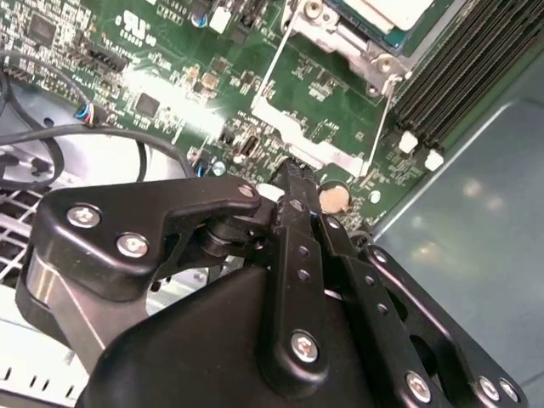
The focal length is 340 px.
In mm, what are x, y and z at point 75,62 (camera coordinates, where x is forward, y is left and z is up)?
(172, 101, 72)

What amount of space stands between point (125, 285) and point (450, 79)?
0.187 m

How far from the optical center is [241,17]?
0.500 feet

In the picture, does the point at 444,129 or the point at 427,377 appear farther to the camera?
the point at 444,129

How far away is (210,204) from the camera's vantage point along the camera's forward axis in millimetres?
98

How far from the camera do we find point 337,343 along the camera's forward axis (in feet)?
0.250

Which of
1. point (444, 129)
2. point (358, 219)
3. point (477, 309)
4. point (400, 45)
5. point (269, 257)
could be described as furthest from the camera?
point (358, 219)

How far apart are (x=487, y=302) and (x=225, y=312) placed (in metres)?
0.126

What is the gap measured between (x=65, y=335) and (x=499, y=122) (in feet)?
0.697

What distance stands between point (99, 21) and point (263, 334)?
17.1 centimetres

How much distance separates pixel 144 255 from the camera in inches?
2.70

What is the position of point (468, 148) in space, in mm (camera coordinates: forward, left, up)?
(192, -114, 31)

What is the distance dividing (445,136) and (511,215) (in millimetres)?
62

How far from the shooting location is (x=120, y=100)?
183 millimetres

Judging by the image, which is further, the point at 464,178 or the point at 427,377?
the point at 464,178

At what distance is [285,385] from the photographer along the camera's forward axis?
58 mm

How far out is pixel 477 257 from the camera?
156 mm

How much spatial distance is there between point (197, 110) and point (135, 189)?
11.3 cm

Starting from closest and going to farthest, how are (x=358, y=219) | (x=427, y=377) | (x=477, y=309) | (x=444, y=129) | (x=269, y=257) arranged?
(x=427, y=377), (x=269, y=257), (x=477, y=309), (x=444, y=129), (x=358, y=219)

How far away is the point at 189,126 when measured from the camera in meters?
0.192

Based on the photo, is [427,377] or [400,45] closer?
[427,377]

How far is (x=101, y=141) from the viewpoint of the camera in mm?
209

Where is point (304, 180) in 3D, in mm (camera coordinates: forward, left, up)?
(151, -15, 10)
